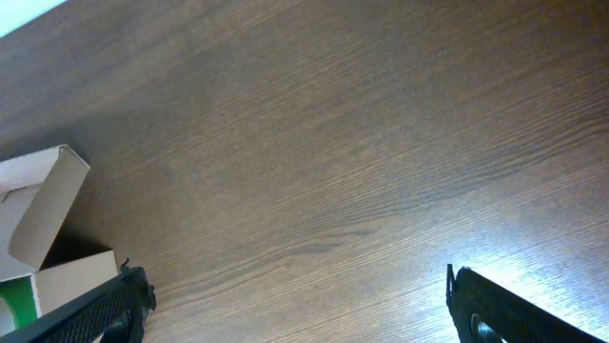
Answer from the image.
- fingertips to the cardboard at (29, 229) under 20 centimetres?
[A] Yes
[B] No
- B
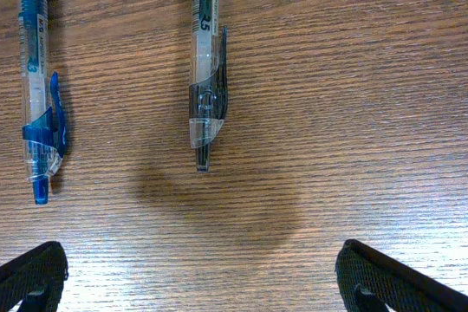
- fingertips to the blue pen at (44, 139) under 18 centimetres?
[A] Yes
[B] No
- A
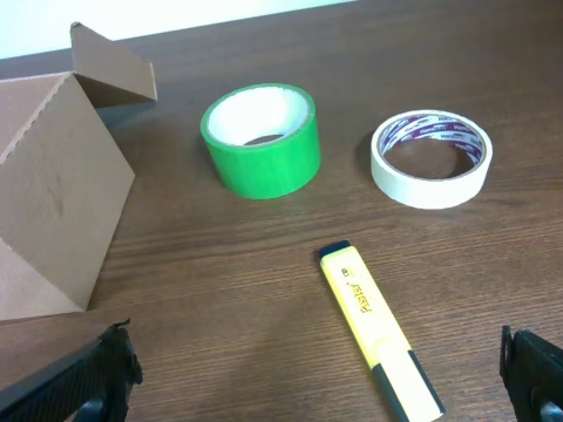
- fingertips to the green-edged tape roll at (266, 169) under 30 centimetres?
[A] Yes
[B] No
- A
